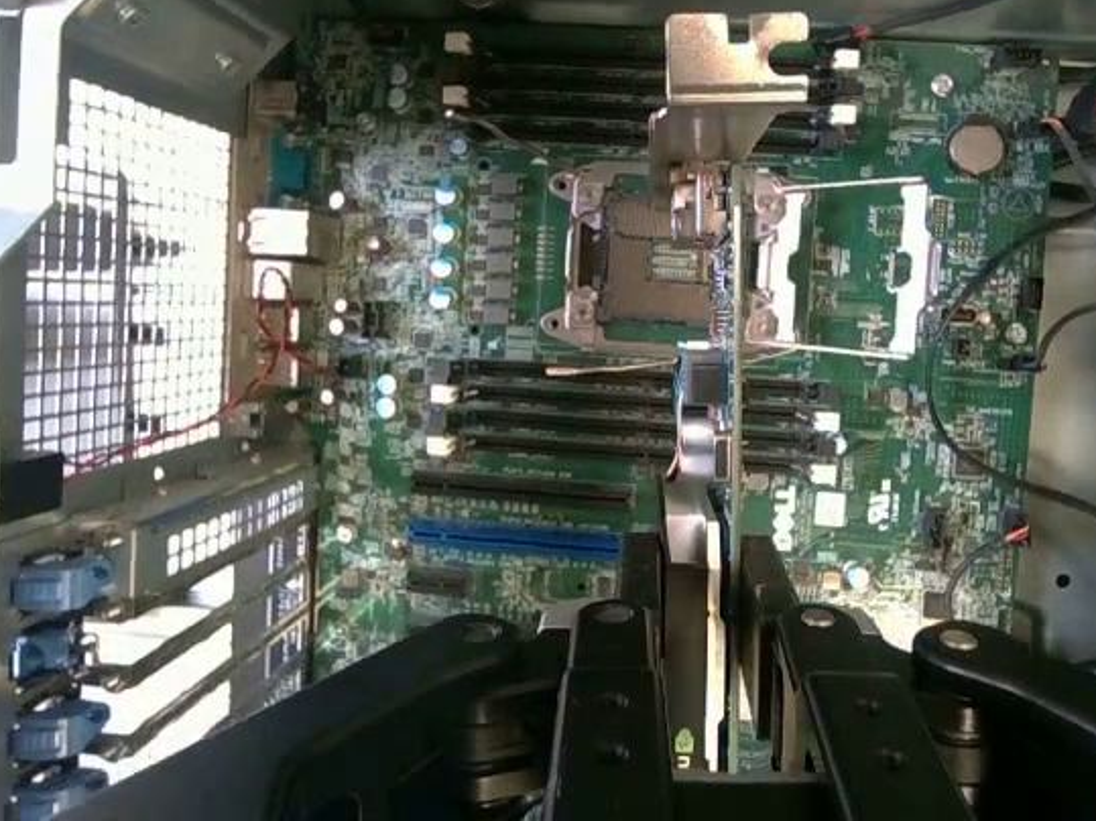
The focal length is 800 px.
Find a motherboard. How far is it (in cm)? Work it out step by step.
Position in the image: (519, 287)
Edges: (309, 347), (1023, 356)
Size in pixels = sqrt((1023 - 309)^2 + (356 - 347)^2) = 714 px
Physical size: about 28.3 cm
Distance from the camera = focal length * physical size / size in pixels = 800 * 28.3 / 714 = 31.7 cm
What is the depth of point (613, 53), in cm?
31.5
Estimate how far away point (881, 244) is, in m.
0.31
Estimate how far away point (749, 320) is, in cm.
31.1
